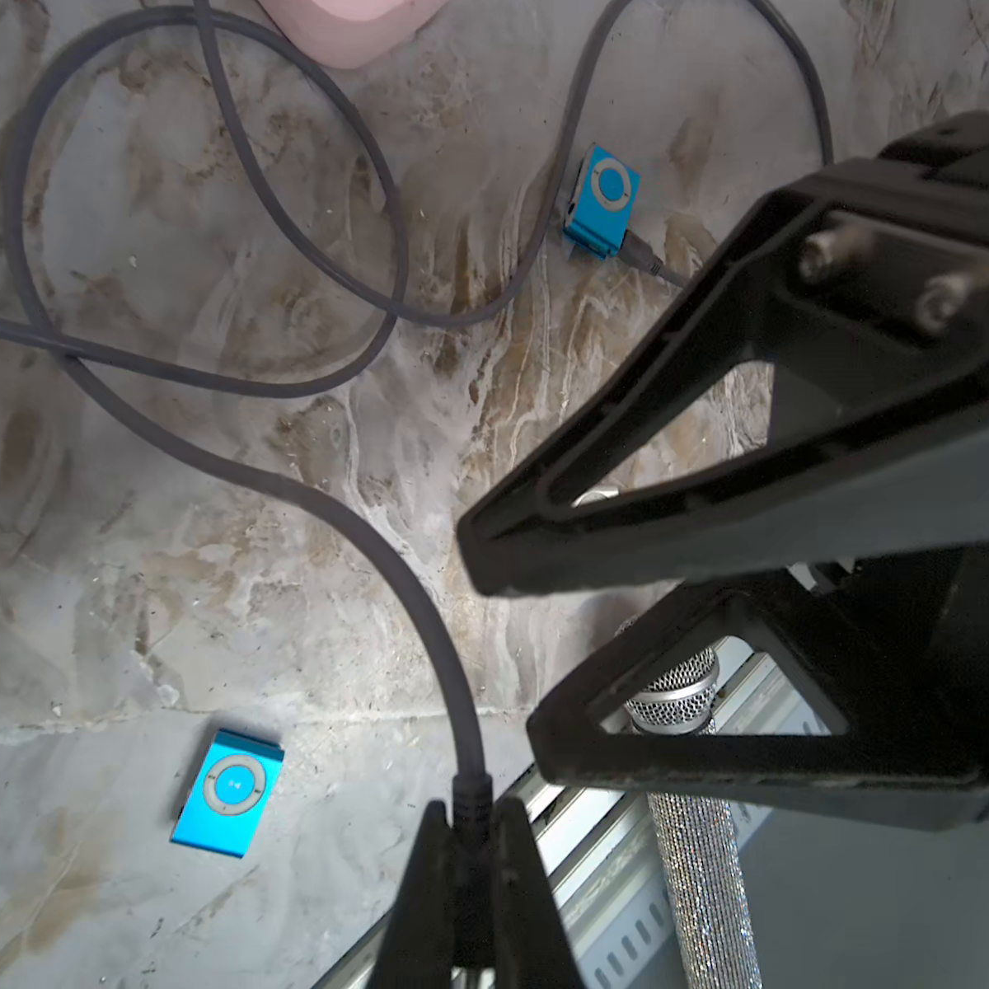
| the blue music player near (241,764)_width | 3 cm |
| camera-to-blue music player near (241,764) distance | 21 cm |
